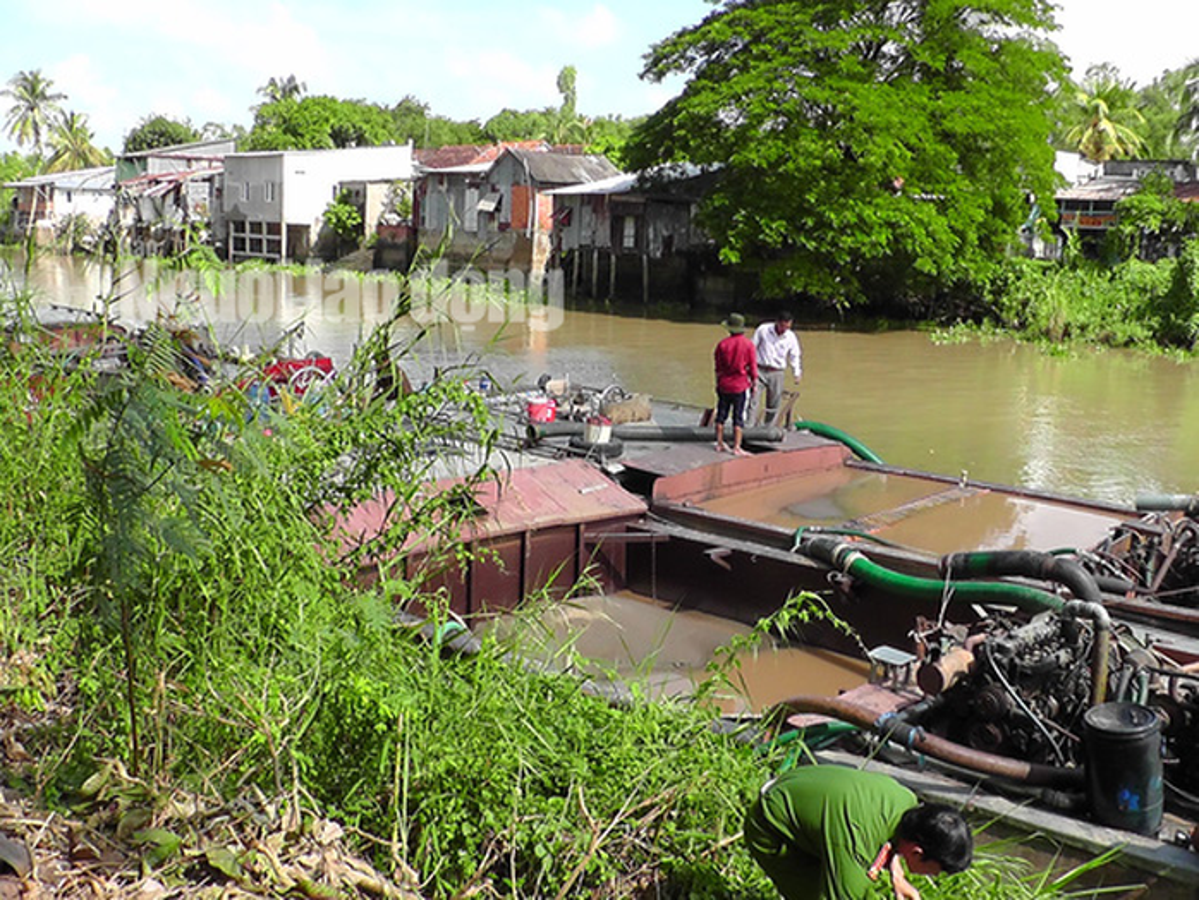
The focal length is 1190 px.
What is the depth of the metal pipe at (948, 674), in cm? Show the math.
Edge pixels: (917, 686), (972, 653)
Actual span ≈ 34.1 cm
Apparent span = √((972 − 917)² + (686 − 653)²) = 64 px
Depth = focal length × actual span ÷ apparent span = 1190 × 34.1 ÷ 64 = 634.0 cm
